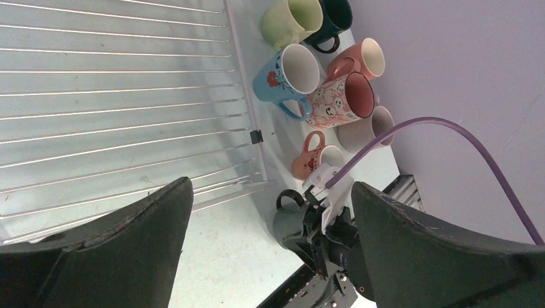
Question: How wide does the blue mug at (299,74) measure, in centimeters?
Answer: About 8.9 cm.

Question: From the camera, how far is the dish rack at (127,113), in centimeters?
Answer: About 37.6 cm.

